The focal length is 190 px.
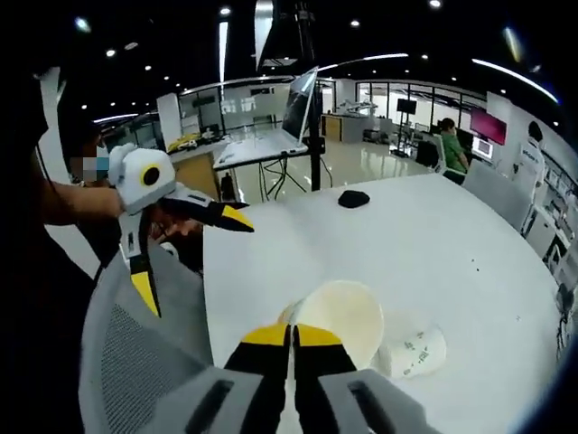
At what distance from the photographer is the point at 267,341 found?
0.084 meters

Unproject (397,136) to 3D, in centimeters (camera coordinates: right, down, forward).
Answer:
(292.7, -264.8, 408.8)

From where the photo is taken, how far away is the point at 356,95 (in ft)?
15.540

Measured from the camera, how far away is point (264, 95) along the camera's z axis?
181.13 inches

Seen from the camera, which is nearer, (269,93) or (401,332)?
(401,332)

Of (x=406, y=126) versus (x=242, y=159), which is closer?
(x=242, y=159)

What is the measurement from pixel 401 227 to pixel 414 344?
349mm

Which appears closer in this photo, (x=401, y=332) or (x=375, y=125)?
(x=401, y=332)

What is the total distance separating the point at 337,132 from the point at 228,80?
12.200 ft

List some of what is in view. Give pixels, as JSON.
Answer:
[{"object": "grey mesh chair", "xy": [135, 362]}]

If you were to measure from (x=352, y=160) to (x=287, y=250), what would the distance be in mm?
3378

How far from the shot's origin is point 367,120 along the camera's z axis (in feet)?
13.532

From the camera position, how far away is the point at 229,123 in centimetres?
489.5

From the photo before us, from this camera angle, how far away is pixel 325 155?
3.543 metres

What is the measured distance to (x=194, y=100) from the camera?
4.252 meters

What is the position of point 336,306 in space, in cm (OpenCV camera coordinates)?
(3.2, 5.0, 12.4)

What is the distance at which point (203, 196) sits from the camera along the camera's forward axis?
24.3 centimetres

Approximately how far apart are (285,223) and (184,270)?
270 mm
